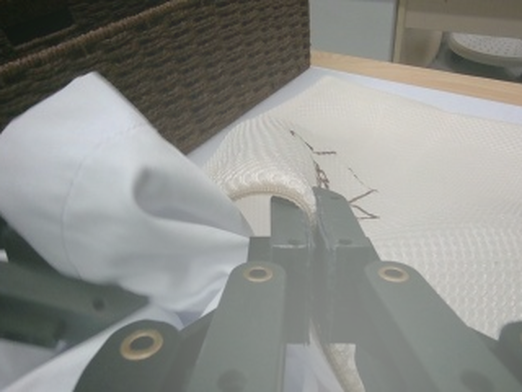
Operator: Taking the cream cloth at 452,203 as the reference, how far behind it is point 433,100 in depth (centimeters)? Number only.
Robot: 10.4
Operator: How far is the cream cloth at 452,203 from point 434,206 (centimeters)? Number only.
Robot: 1.3
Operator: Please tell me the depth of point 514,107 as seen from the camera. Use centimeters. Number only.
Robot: 31.8
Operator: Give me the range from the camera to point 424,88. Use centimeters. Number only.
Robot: 36.6
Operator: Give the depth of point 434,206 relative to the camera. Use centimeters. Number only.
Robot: 24.1
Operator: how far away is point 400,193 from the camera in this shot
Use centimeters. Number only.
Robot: 25.4
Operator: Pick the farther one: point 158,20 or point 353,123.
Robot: point 353,123
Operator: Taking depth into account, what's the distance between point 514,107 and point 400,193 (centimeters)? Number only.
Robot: 16.9
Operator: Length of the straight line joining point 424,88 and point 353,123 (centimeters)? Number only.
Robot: 11.1
